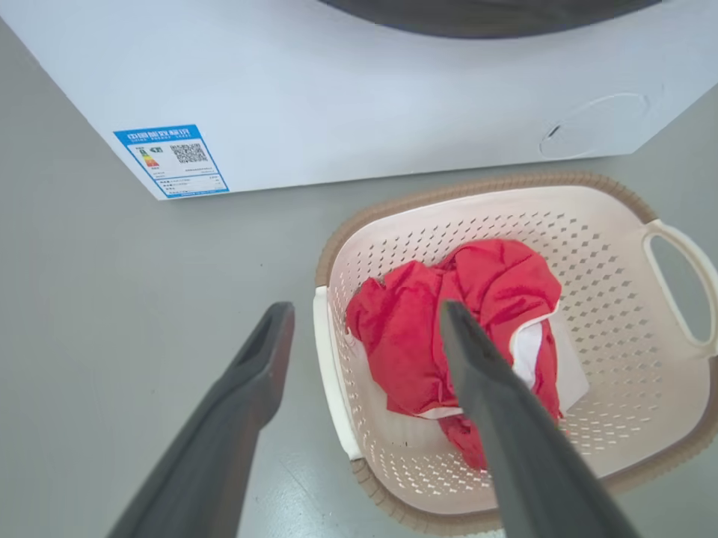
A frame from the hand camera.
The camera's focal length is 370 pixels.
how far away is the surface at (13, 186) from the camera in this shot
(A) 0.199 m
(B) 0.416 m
B

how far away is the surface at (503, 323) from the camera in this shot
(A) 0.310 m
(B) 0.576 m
A

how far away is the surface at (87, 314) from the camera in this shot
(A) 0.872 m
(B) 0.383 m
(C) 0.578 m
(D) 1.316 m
B

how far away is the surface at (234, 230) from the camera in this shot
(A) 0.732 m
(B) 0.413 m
B

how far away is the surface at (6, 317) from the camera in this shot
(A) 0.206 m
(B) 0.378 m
B

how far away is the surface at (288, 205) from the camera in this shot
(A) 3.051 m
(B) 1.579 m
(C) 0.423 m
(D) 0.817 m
C

